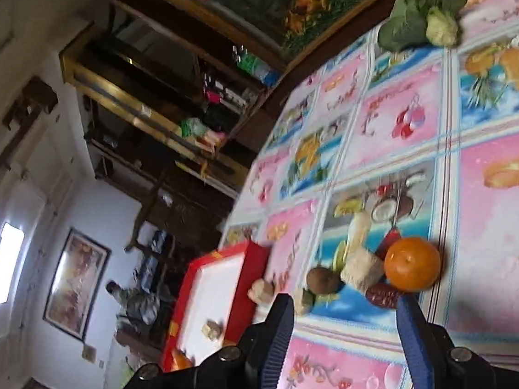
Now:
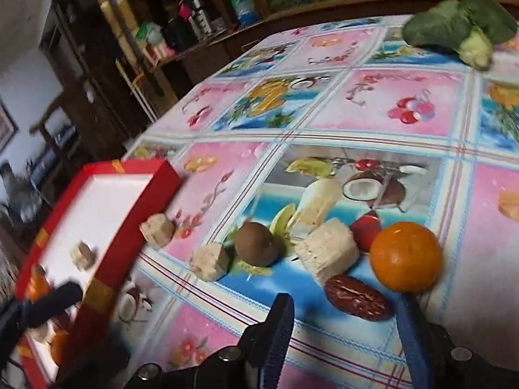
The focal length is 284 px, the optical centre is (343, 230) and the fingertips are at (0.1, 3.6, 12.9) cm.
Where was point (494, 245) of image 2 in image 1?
[485, 219]
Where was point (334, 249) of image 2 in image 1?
[362, 268]
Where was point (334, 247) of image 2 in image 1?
[361, 266]
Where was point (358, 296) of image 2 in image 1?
[385, 296]
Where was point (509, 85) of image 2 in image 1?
[481, 47]
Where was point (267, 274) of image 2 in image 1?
[337, 297]
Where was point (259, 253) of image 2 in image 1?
[325, 286]
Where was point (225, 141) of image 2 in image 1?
[289, 207]
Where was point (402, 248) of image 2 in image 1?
[400, 261]
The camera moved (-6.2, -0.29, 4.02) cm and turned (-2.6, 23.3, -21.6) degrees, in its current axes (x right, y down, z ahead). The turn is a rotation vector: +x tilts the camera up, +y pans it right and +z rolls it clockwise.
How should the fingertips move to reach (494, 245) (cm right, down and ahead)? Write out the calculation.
Match in image 1: (485, 219)
Lens distortion: large, but it has little effect on this depth
With the camera's turn undone = (485, 219) rotated by (2.6, -23.3, 21.6) degrees = (359, 235)
Shift in x = 359 - 494 = -135 px
Pixels from centre = 359 - 343 = 16 px
Depth = (focal length × move right - pixels from centre × move ahead) / shift = (284 × (-6.2) - 16 × 4.02) / (-135) = (-1760.8 - 64.32) / (-135) = -1825.12 / (-135) = 13.5 cm
Right of the camera ≈ 8.0 cm
Down from the camera ≈ 0.8 cm
From the fingertips = (right, down, depth) - fingertips = (8.0, 0.8, 13.5) - (0.1, 3.6, 12.9) = (7.9, -2.8, 0.6) cm
Would the fingertips close on that exact spot? no
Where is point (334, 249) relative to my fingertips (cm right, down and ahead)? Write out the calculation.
Match in image 1: (362, 268)
Lens distortion: small
With the camera's turn undone = (362, 268) rotated by (2.6, -23.3, 21.6) degrees = (231, 239)
Shift in x = 231 - 334 = -103 px
Pixels from centre = 231 - 343 = -112 px
Depth = (focal length × move right - pixels from centre × move ahead) / shift = (284 × (-6.2) - (-112) × 4.02) / (-103) = (-1760.8 - (-450.24)) / (-103) = -1310.56 / (-103) = 12.7 cm
Right of the camera = (x - centre x) × depth / focal length = (334 - 343) × 12.7 / 284 = -0.4 cm
Down from the camera = (y - centre y) × depth / focal length = (249 - 230) × 12.7 / 284 = 0.8 cm
From the fingertips = (right, down, depth) - fingertips = (-0.4, 0.8, 12.7) - (0.1, 3.6, 12.9) = (-0.5, -2.8, -0.2) cm
Would the fingertips close on that exact spot? no
